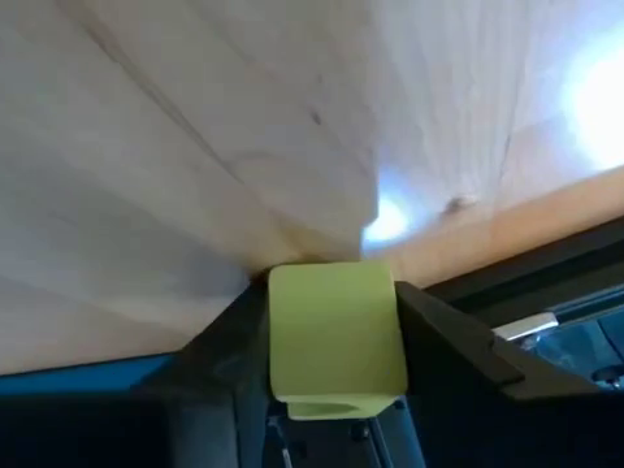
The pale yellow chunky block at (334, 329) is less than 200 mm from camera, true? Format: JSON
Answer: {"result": true}
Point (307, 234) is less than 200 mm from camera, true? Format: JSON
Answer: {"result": true}
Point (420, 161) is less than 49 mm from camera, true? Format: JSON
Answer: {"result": false}
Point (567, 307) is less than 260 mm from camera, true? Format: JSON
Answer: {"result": true}
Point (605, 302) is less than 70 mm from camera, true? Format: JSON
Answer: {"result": false}
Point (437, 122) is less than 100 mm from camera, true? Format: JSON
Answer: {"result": true}
